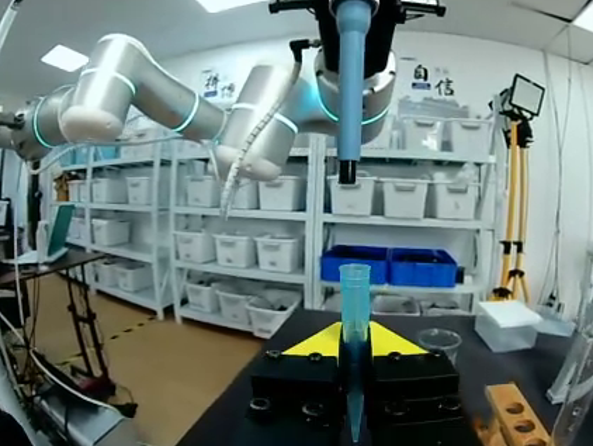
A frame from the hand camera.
**Depth estimate for pixel [343, 62], please.**
~4.6 inches

**What depth does the camera see pixel [290, 275] at?**
~77.4 inches

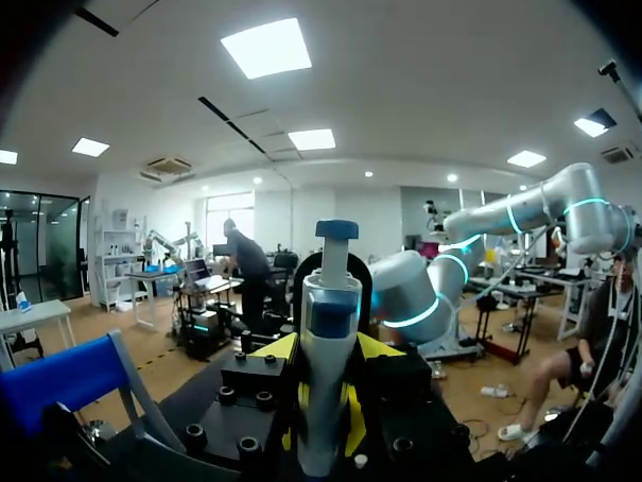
**Depth estimate for pixel [321, 161], please.**
~147.3 inches

**What depth does the camera see pixel [170, 314] at?**
~115.3 inches

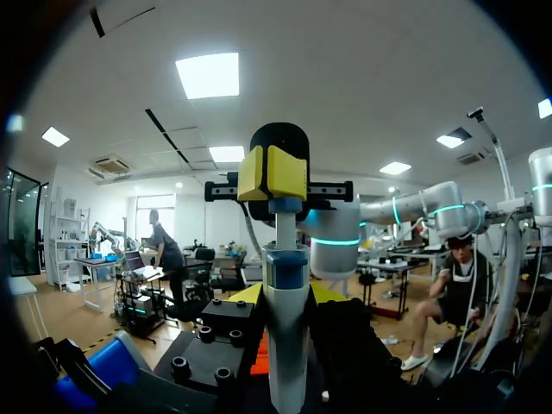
**Depth estimate for pixel [423, 293], please.**
~92.7 inches

**What depth does the camera see pixel [226, 260] at?**
~143.3 inches

